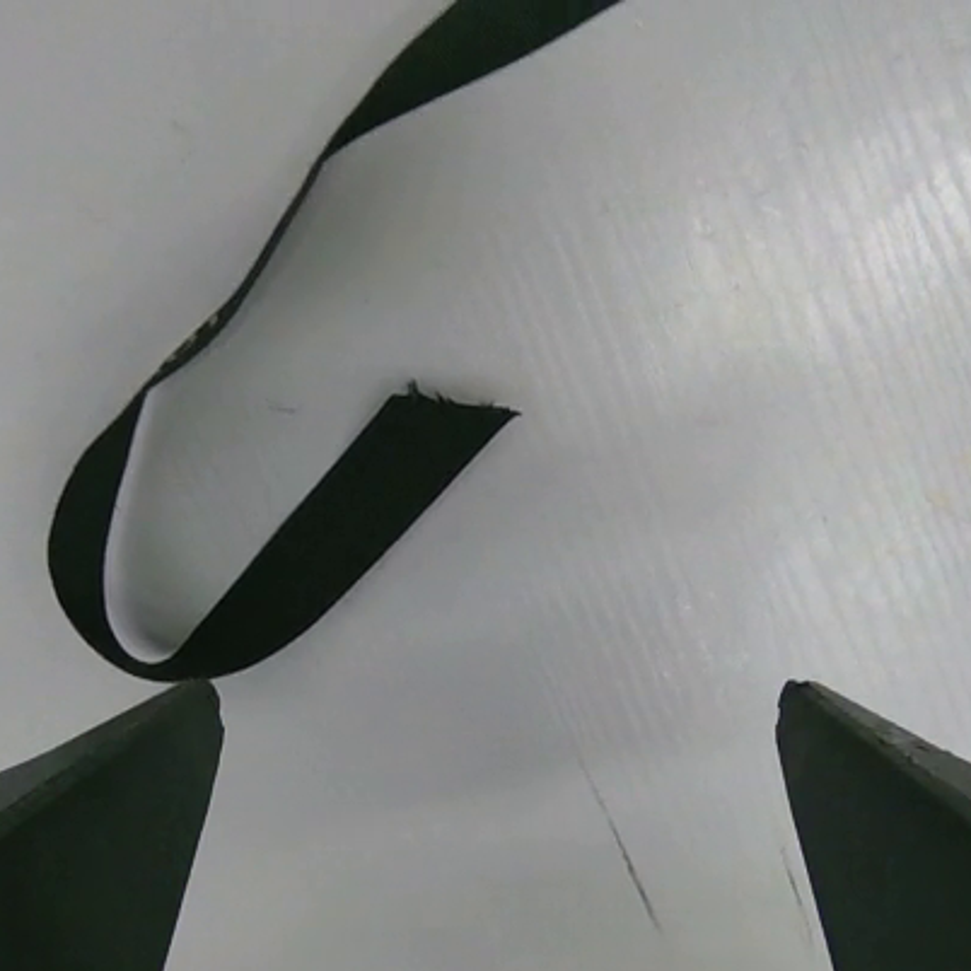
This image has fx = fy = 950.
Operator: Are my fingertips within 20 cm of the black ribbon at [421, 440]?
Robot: yes
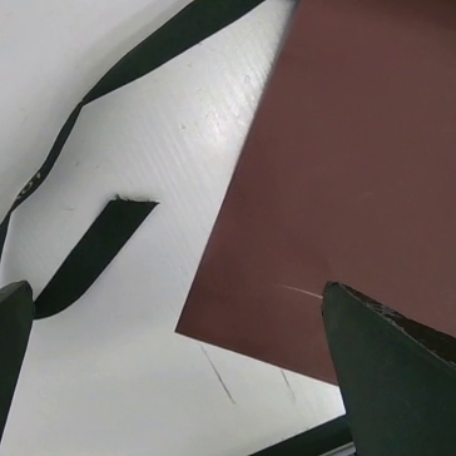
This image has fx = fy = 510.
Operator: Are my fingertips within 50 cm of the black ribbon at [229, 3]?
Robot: yes
